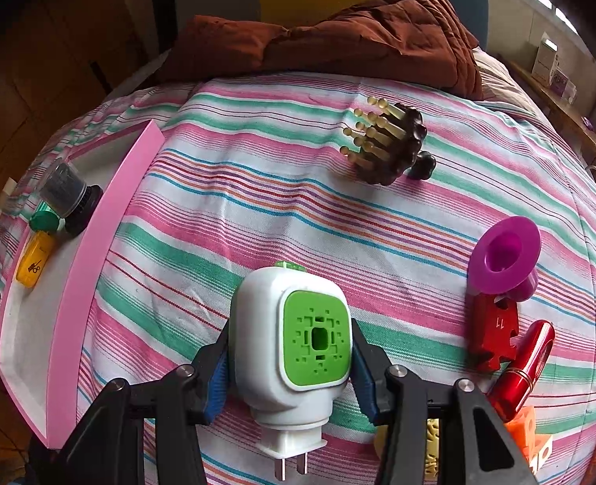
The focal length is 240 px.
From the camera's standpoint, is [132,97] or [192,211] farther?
[132,97]

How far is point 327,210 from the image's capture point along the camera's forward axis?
15.6 cm

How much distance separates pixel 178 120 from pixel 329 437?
1.010 ft

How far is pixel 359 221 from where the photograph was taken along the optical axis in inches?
5.95

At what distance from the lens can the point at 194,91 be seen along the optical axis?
0.909 feet

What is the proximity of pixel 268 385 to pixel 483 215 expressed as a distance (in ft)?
0.61

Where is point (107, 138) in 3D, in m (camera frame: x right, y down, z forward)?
(-0.219, -0.127, 0.198)

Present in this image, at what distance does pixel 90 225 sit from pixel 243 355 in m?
0.15

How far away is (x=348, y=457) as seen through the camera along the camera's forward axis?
8.3cm

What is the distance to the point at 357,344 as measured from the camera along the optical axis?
0.09 m

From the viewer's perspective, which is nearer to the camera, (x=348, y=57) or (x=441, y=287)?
(x=441, y=287)

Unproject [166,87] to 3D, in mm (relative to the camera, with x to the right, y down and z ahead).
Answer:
(-221, -272, 307)

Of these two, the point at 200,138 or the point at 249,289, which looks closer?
the point at 249,289

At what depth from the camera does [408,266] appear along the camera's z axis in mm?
135

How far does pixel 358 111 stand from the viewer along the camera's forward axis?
0.504 feet

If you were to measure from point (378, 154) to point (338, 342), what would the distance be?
108 millimetres

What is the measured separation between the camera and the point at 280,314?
8.3cm
